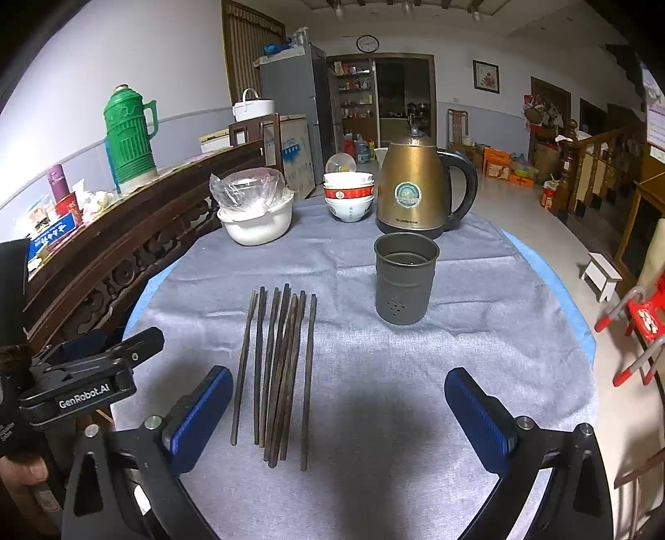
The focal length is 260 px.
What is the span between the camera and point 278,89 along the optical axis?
2135 mm

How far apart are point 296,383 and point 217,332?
155 millimetres

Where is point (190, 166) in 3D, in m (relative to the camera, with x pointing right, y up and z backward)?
(-0.395, 0.342, -0.545)

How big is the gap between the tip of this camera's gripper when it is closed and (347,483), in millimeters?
154

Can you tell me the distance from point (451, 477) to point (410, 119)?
5135mm

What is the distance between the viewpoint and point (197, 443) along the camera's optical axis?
0.229 ft

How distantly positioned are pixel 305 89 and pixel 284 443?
9.943 feet

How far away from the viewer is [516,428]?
0.06 meters

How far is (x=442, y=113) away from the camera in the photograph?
3.28 m

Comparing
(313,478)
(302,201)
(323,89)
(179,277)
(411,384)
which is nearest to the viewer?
(313,478)

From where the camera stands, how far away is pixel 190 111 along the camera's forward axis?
1.38 m

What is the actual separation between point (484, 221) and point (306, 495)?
2.238ft

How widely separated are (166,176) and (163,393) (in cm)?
52.4

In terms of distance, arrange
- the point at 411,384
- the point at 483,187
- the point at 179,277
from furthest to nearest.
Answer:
the point at 483,187, the point at 179,277, the point at 411,384

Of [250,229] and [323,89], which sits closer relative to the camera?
[250,229]

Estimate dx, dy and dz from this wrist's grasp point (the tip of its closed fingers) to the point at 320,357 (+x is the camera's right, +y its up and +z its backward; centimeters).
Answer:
(-2.1, -4.3, -17.9)

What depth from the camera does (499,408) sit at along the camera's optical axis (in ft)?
0.23

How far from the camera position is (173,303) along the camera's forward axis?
412 millimetres

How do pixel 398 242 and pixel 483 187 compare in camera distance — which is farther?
pixel 483 187

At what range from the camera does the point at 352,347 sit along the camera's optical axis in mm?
316

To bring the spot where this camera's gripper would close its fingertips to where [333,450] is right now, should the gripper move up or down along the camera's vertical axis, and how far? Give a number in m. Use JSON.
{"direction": "down", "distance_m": 0.119}

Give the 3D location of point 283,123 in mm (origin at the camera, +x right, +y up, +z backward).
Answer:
(-434, 1374, -1716)

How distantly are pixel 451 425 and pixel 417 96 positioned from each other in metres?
5.06

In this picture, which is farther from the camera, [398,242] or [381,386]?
[398,242]

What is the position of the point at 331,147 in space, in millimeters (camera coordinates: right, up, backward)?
(-63, 1894, -2939)

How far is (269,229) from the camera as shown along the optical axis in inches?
20.67

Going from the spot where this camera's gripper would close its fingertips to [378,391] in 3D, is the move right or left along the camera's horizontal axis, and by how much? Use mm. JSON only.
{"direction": "right", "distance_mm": 45}
